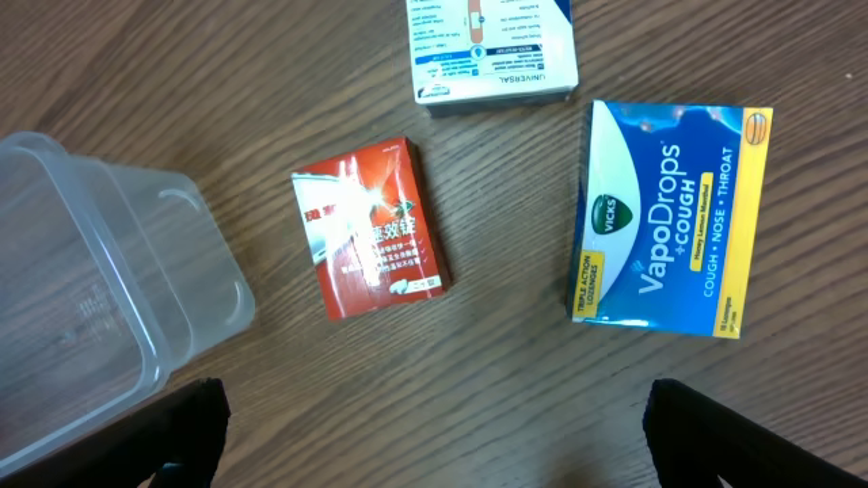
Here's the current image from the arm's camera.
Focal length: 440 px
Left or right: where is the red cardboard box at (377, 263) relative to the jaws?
left
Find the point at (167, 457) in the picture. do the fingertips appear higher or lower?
higher
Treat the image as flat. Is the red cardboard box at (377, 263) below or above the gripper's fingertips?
above
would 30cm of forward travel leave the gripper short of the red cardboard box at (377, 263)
nope
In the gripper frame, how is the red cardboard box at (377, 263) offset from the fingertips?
left 2.9cm; down 3.9cm; forward 14.1cm
